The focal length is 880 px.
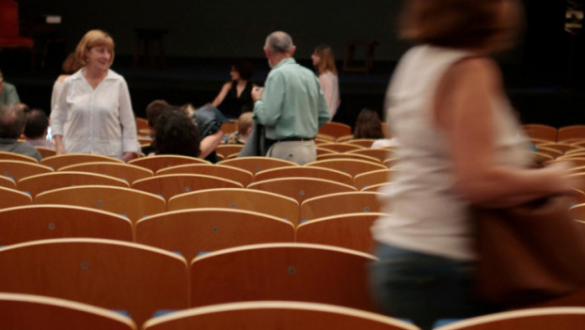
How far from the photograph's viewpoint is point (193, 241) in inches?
114

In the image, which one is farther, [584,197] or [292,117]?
[292,117]

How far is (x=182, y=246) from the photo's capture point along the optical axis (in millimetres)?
2883

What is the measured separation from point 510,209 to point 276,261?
2.20 ft

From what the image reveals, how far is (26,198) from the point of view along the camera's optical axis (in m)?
3.34

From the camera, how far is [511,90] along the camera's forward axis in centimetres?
1271

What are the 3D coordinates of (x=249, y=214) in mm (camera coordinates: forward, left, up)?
(2840, 138, -161)

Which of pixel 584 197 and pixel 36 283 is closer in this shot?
pixel 36 283

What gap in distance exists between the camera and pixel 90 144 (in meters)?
5.54

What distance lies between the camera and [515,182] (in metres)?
1.70

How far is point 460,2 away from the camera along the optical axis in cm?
176

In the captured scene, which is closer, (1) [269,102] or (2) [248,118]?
(1) [269,102]

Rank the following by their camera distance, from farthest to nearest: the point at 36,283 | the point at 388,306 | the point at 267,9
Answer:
1. the point at 267,9
2. the point at 36,283
3. the point at 388,306

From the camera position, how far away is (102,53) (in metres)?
5.36

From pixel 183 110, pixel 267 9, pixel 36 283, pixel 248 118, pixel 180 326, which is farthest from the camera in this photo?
pixel 267 9

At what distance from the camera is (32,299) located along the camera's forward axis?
156cm

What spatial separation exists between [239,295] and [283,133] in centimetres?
342

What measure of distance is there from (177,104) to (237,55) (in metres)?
5.84

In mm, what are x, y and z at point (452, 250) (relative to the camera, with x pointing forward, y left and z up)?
(1803, -328, -175)

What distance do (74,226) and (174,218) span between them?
318 mm

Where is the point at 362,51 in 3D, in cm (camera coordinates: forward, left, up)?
(1739, -137, 223)

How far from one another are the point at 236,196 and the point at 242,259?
1.24 m

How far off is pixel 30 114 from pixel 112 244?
3.98m
